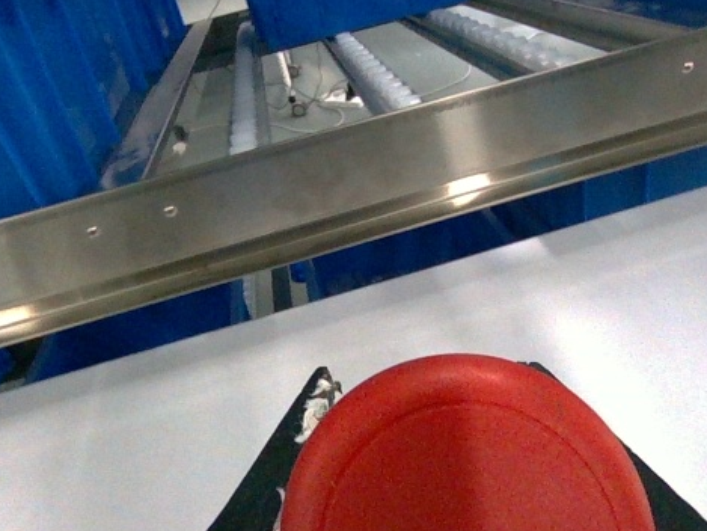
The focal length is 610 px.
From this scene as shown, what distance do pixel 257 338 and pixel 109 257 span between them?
0.488 ft

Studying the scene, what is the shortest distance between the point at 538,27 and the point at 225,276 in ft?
1.625

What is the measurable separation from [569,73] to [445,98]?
0.100m

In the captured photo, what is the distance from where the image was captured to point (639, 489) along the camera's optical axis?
6.6 centimetres

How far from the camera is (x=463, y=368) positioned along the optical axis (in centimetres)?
6.7

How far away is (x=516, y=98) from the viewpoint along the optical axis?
0.448 meters

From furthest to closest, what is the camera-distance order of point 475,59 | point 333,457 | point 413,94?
1. point 475,59
2. point 413,94
3. point 333,457

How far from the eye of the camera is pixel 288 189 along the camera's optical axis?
455 mm

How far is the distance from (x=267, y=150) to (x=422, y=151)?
116 millimetres

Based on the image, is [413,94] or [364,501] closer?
[364,501]

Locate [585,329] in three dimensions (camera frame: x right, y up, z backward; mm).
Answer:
(186, -51, -481)

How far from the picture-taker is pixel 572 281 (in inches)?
20.62

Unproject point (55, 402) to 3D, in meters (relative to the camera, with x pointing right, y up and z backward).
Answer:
(-0.260, -0.119, -0.540)

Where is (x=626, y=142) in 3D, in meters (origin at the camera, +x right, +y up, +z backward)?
(0.226, 0.102, -0.492)

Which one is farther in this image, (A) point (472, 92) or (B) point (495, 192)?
(B) point (495, 192)

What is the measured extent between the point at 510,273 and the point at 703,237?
17.5 cm

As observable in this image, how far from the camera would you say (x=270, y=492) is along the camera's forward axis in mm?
68

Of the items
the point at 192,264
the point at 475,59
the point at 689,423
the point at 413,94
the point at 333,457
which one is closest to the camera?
the point at 333,457

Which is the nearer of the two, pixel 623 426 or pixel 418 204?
pixel 623 426

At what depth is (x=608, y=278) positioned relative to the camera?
517 millimetres

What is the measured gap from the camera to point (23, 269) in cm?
45.0

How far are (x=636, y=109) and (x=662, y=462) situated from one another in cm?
26.7

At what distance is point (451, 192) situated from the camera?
0.486m
